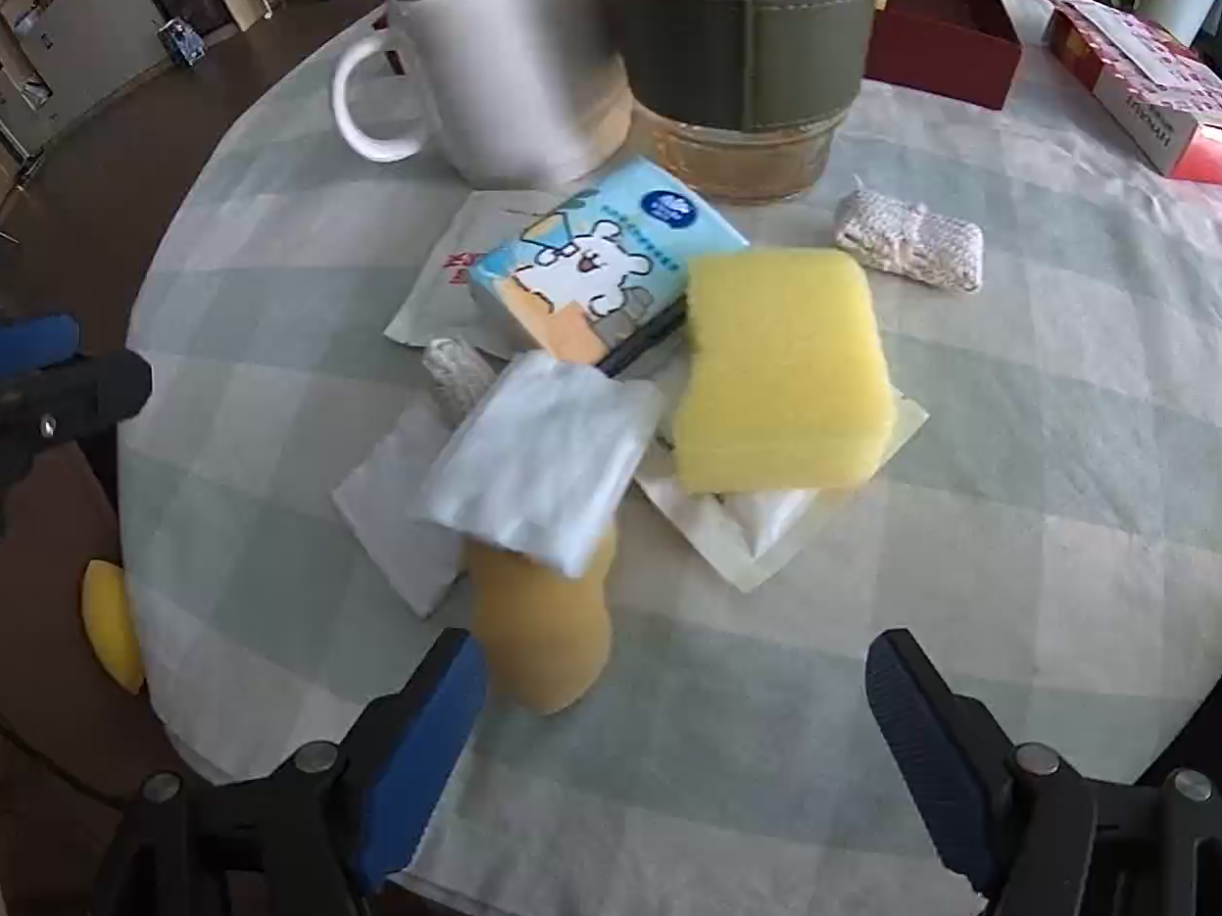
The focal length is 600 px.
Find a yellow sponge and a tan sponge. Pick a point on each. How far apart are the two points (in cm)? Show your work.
Yellow sponge: at (786, 369), depth ≈ 14.7 cm
Tan sponge: at (546, 624), depth ≈ 13.3 cm
Offset across the image ≈ 8.3 cm
Depth offset = 14.7 − 13.3 = 1.4 cm
Distance = √(offset across the image² + depth offset²) = √(8.3² + 1.4²) = 8.4 cm
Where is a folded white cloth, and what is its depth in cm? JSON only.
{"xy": [541, 472], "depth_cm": 13.7}
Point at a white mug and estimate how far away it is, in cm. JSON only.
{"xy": [507, 66], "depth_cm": 16.5}
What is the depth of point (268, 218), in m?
0.25
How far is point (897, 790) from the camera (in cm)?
13.8
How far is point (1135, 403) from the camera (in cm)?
17.1
